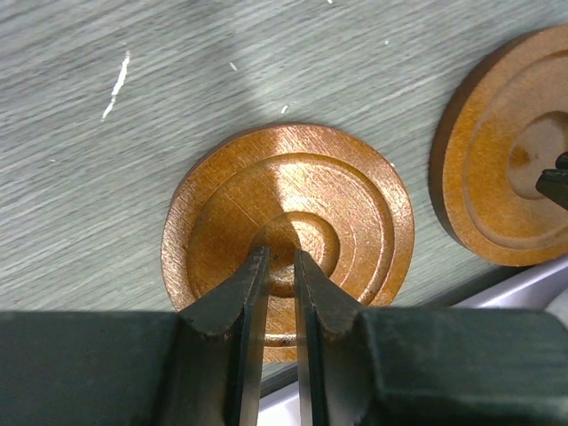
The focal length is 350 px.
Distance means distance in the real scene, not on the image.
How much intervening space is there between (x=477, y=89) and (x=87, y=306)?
0.18 metres

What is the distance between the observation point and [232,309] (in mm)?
81

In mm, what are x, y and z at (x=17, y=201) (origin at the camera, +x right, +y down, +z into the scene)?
(-99, -5, 127)

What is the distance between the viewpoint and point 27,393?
0.098ft

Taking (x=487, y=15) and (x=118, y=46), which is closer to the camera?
(x=118, y=46)

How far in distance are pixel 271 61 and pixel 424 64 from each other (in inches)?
2.51

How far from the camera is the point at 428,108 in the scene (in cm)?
14.8

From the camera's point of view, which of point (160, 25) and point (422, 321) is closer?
point (422, 321)

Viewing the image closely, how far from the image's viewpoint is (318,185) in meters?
0.14

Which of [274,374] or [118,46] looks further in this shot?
[274,374]

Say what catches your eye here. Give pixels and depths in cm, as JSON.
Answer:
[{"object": "tabletop", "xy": [88, 177], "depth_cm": 13.0}]

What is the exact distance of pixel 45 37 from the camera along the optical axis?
0.11m

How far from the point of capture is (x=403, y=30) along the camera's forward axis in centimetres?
13.5

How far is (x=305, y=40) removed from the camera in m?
0.13

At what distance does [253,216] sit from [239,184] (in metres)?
0.01

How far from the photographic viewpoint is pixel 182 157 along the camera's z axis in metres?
0.13

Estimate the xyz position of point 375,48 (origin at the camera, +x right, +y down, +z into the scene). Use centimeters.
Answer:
(3.6, -6.5, 13.5)

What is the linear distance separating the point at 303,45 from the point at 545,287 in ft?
0.56
